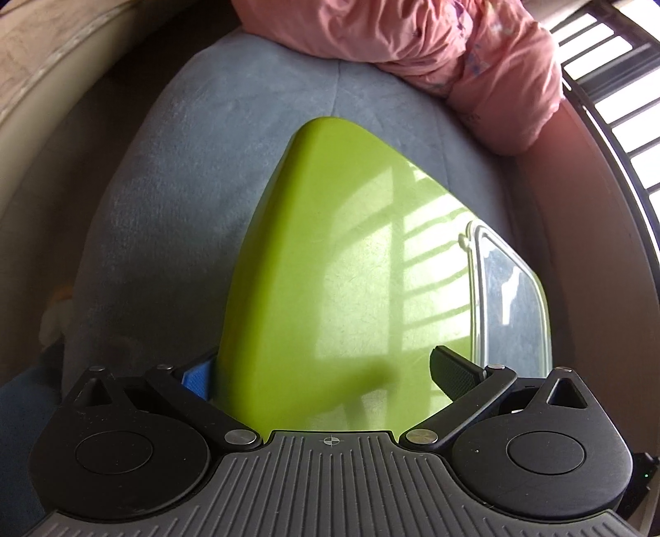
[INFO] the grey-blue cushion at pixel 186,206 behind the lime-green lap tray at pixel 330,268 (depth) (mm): 119
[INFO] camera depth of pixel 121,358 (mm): 197
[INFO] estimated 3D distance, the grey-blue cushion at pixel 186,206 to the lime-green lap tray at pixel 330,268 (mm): 188
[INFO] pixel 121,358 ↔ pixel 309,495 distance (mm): 220
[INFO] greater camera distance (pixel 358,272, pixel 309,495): pixel 358,272
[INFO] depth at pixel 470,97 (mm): 639
